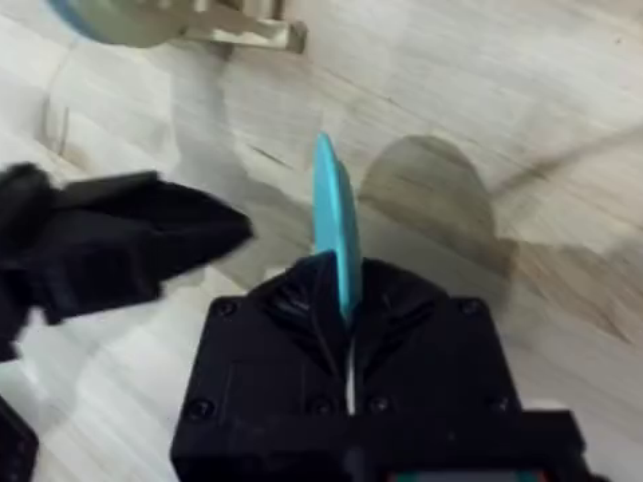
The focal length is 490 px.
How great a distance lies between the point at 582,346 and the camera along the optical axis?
0.800 feet

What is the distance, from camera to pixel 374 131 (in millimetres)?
286

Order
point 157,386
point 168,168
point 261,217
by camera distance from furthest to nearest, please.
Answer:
point 157,386 > point 168,168 > point 261,217

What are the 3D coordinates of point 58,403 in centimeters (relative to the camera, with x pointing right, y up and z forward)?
(-25.7, -15.9, 49.4)

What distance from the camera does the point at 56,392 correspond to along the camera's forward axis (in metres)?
0.493

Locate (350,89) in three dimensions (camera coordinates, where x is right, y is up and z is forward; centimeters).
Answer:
(1.7, 9.1, 29.0)

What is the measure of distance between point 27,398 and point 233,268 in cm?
32.4

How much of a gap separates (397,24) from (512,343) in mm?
187

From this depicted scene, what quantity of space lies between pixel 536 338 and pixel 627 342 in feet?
0.138

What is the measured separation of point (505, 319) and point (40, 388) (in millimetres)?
464

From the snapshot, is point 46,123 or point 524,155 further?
point 46,123

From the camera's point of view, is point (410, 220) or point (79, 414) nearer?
point (410, 220)

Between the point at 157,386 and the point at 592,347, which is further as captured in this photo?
the point at 157,386

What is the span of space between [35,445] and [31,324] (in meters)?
0.129

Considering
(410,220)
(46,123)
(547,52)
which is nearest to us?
(547,52)

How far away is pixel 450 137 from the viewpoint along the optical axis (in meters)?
0.263

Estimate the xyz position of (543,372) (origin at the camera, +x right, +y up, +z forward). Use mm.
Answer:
(118, -70, 256)

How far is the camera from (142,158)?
0.392m

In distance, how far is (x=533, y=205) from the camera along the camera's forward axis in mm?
246

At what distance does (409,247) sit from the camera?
0.285m

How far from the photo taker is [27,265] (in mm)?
221

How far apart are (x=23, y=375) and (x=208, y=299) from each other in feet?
0.927

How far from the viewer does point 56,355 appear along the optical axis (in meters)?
0.486
